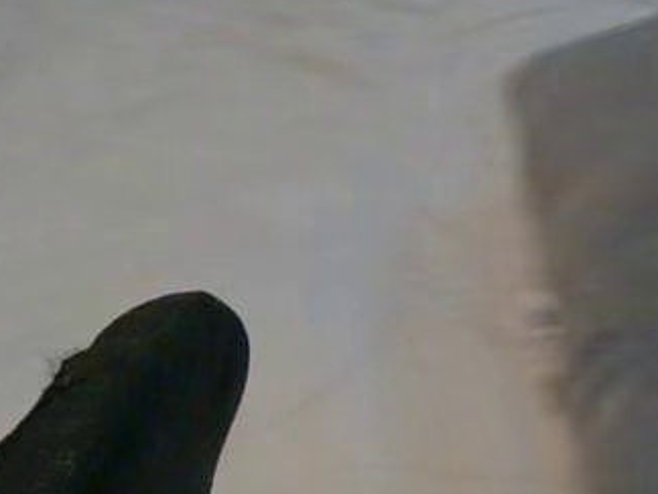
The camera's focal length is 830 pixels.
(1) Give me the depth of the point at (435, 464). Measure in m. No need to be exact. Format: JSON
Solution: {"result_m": 0.33}
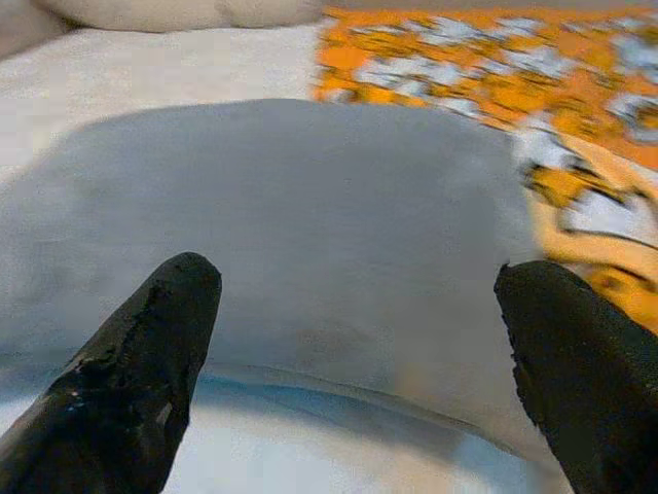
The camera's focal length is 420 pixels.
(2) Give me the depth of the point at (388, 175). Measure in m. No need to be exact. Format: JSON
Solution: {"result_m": 0.23}
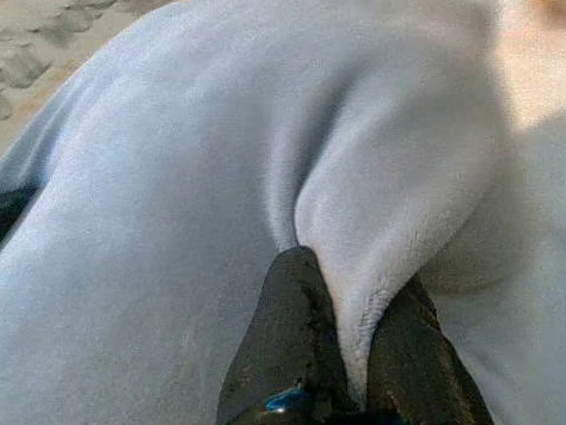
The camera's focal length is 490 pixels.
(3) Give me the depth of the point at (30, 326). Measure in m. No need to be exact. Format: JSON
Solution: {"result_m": 0.09}
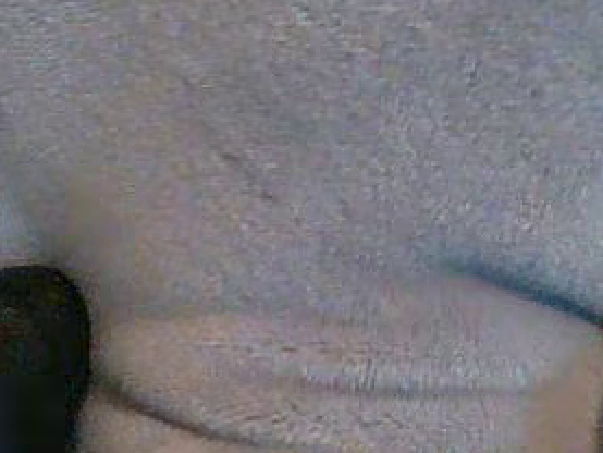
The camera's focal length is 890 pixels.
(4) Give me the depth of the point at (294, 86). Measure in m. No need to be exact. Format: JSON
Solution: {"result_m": 0.07}
